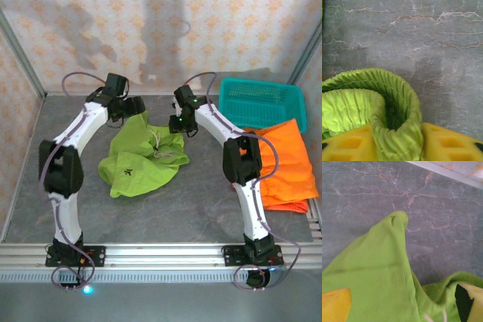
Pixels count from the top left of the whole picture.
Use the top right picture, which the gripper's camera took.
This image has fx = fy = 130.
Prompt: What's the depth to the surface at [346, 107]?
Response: Roughly 11.8 centimeters from the viewpoint.

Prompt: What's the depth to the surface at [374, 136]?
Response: Roughly 7.6 centimeters from the viewpoint.

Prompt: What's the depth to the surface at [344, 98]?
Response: Roughly 11.6 centimeters from the viewpoint.

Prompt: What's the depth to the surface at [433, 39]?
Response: Roughly 13.6 centimeters from the viewpoint.

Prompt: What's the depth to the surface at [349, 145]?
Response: Roughly 7.0 centimeters from the viewpoint.

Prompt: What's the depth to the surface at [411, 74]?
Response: Roughly 14.4 centimeters from the viewpoint.

